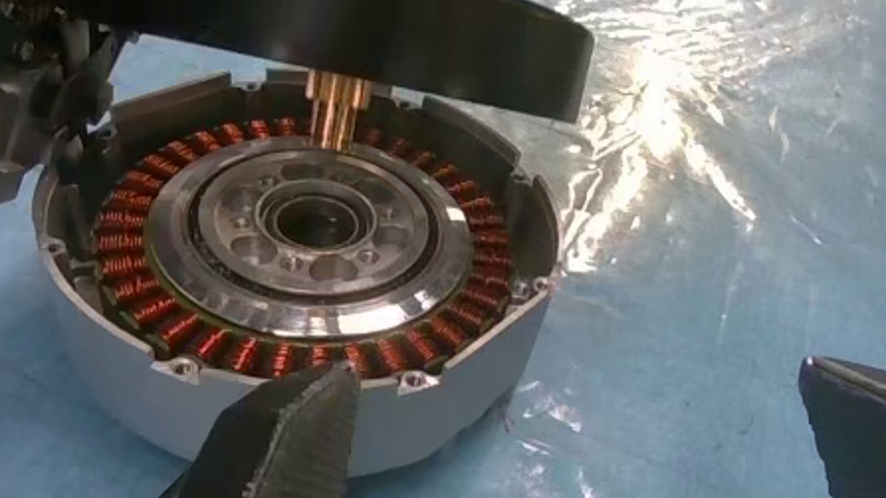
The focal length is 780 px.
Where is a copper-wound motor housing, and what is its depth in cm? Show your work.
Location: (224, 252)
Opposite edges: (40, 246), (549, 294)
Size in pixels = √((549 − 40)² + (294 − 246)²) = 511 px
True size ≈ 8.0 cm
Distance = focal length × true size / size in pixels = 780 × 8.0 / 511 = 12.2 cm
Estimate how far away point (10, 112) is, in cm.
10.3
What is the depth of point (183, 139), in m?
0.148
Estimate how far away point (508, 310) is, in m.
0.136
